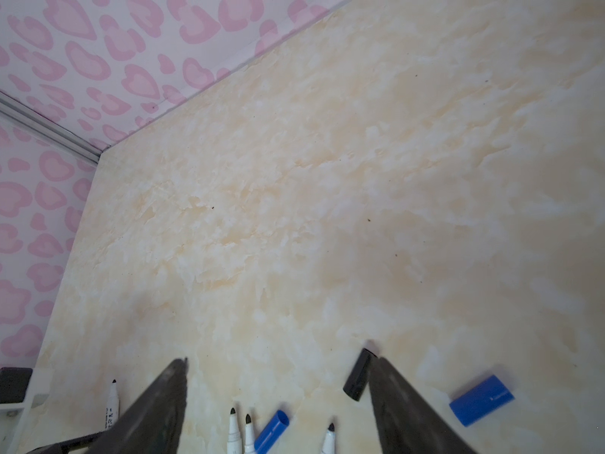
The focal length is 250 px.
**Question:** Does a leftward translation of the gripper move it toward the white pen near (114, 404)?
A. No B. Yes
**Answer:** B.

**Question:** which way does the black cap near (356, 383) need to move to get to the white pen near (114, 404)? left or right?
A. left B. right
**Answer:** A.

**Question:** Which horizontal direction, as seen in the wrist camera image, should the blue cap near (489, 394) be moved so it's aligned with the gripper?
A. right B. left
**Answer:** B.

